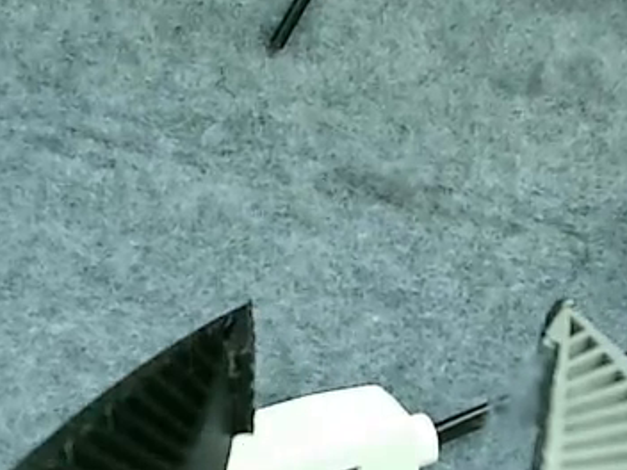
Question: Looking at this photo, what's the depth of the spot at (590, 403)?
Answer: about 4.1 in

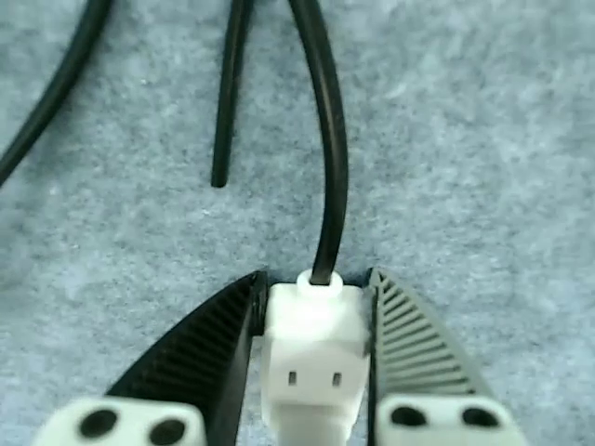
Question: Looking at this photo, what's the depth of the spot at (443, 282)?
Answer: about 4.6 in

